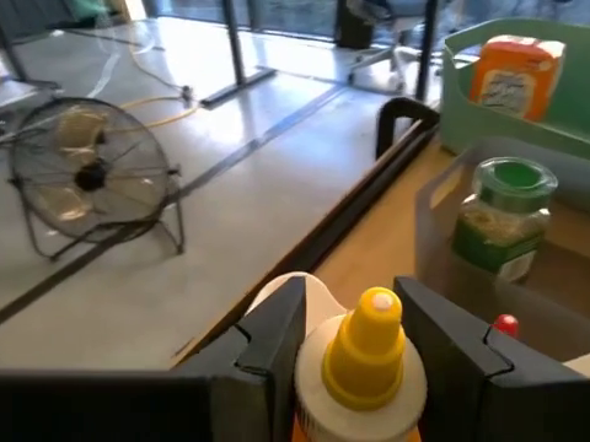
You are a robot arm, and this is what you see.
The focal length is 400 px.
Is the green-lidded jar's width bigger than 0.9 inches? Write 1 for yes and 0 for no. 1
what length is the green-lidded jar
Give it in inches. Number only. 2.9
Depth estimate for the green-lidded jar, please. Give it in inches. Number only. 9.7
